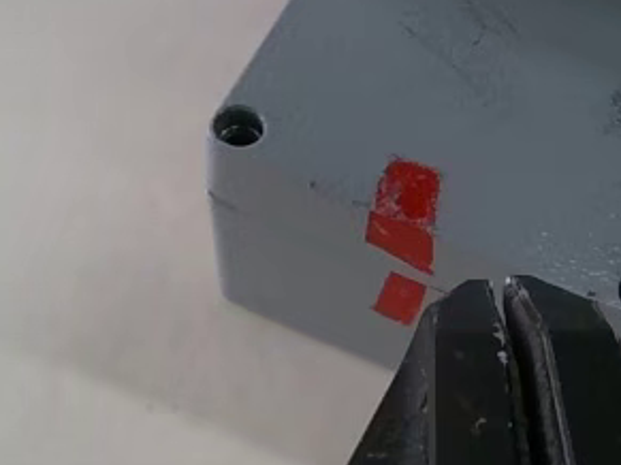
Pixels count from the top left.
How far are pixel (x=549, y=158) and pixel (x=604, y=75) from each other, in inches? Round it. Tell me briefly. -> The estimated distance from pixel (x=604, y=75) to pixel (x=549, y=158) is 1 in.
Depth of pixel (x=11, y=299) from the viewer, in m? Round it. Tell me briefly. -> The range from the camera to pixel (x=11, y=299) is 0.17 m.
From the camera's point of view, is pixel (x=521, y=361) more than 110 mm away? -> no
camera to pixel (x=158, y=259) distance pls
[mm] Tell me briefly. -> Pixel (x=158, y=259) sits 180 mm from the camera.
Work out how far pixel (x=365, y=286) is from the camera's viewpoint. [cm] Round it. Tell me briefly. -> The range from the camera to pixel (x=365, y=286) is 15 cm.
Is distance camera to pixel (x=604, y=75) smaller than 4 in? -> no
